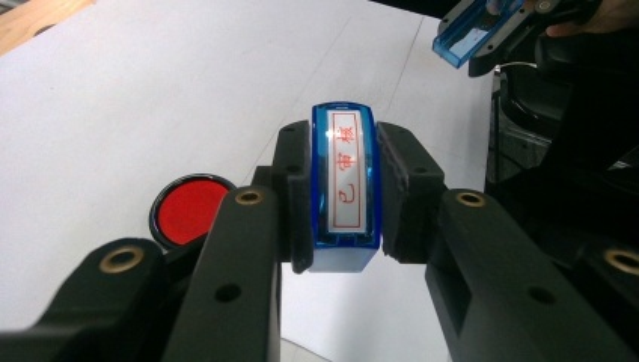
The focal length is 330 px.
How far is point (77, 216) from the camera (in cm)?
24.6
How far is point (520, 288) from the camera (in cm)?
5.4
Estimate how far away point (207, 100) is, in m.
0.33
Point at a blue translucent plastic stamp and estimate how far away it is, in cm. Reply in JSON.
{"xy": [344, 160], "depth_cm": 10.5}
